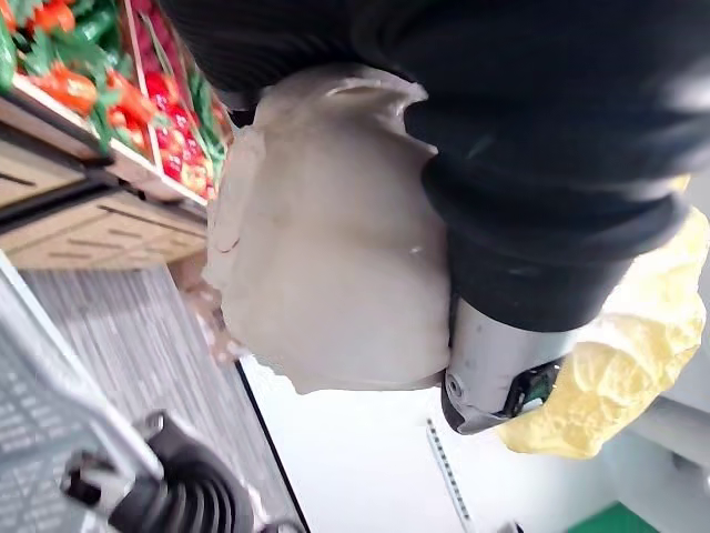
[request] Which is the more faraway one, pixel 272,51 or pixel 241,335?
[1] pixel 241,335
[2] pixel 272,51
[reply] 1
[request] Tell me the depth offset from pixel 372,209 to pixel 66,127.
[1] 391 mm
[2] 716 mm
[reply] 1
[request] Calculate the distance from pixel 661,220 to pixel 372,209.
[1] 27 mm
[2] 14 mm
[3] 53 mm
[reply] 3
